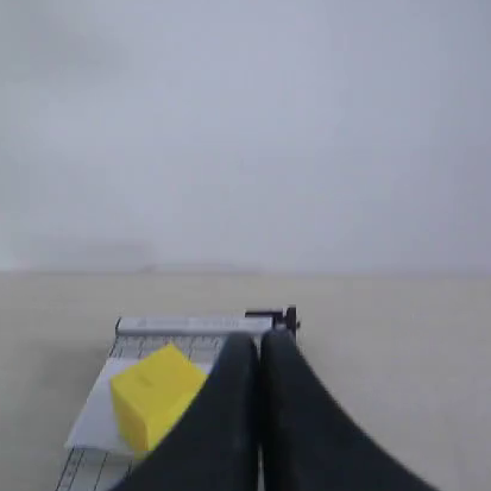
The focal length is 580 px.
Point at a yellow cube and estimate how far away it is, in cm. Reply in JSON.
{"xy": [156, 389], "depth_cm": 45.9}
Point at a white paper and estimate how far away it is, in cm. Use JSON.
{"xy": [95, 428], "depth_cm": 50.4}
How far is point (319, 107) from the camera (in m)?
0.617
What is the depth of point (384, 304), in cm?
68.1
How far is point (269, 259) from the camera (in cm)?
73.2
